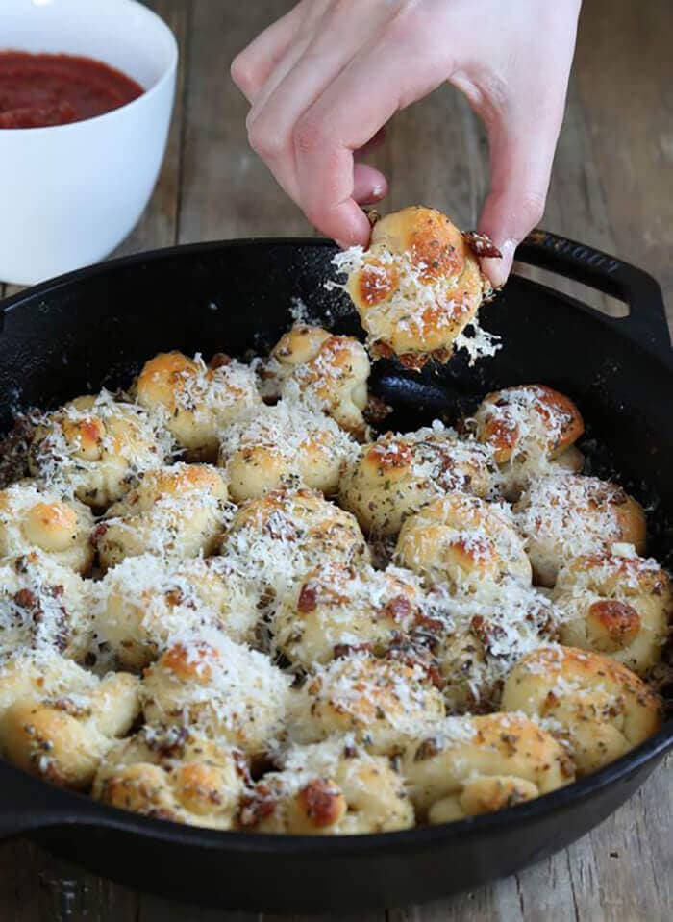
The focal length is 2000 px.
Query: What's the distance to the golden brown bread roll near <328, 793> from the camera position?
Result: Looks like 23.3 in.
